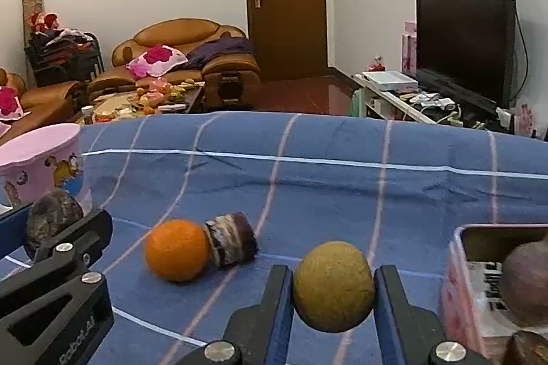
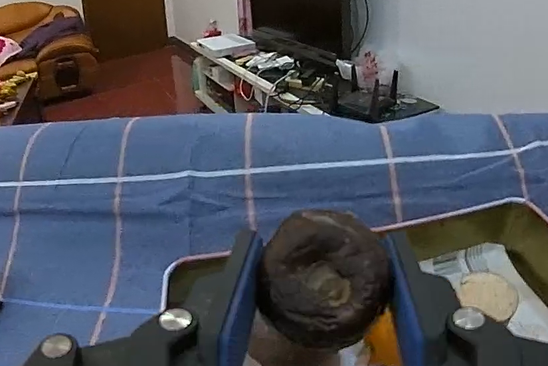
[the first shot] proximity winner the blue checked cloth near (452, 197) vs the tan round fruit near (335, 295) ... tan round fruit
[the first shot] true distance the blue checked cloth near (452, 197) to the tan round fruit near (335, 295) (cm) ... 20.1
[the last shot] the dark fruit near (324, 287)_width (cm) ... 3.4
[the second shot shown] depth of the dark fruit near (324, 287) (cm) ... 9.7
